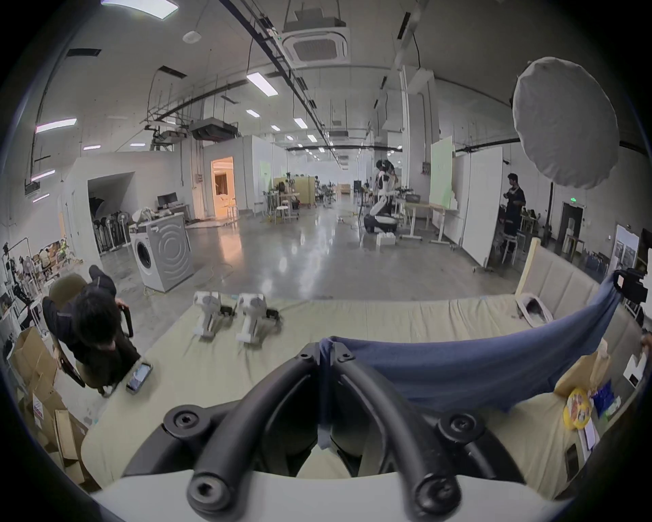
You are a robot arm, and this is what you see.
Question: How far away does point x=221, y=220 sit from the point where this was shot? Round it.
Answer: 5.8 metres

Question: Please compare point x=341, y=276 and point x=186, y=158 and say which is nearer to the camera.
Answer: point x=341, y=276

Question: Tell me how far into the scene point x=289, y=195 sits, measured from the camera. Round it.
Answer: 5.8 metres

Question: How far does point x=341, y=276 sit from point x=221, y=220? Round it.
Answer: 5.3 metres

Question: Need depth of point x=285, y=280 from the camera. Round it.
Answer: 2.2 metres

Question: Point x=434, y=273 is how far from the camera? Round it.
Answer: 2.3 metres

Question: what's the real distance point x=186, y=158 to point x=285, y=280
Round it.
Answer: 6.5 metres

